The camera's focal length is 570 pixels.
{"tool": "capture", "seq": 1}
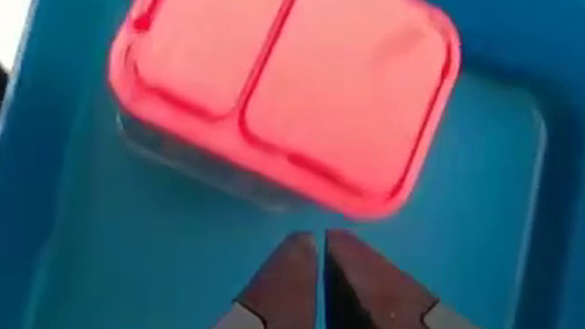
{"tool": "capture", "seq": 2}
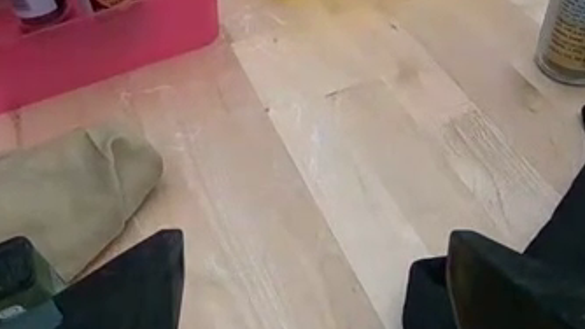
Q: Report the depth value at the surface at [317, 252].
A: about 35.6 centimeters
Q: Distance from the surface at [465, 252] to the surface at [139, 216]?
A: about 31.8 centimeters
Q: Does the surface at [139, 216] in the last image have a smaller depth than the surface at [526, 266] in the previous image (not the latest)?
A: no
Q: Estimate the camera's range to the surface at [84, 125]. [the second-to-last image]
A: about 17.4 centimeters
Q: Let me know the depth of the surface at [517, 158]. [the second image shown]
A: about 39.0 centimeters
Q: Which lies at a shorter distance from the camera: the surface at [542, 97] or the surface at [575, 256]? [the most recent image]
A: the surface at [575, 256]
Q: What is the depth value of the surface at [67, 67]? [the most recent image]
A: about 45.7 centimeters
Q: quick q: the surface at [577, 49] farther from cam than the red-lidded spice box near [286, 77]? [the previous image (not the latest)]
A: yes
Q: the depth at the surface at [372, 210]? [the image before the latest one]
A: about 11.2 centimeters
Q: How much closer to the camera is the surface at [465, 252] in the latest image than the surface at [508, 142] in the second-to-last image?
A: 11.7 centimeters
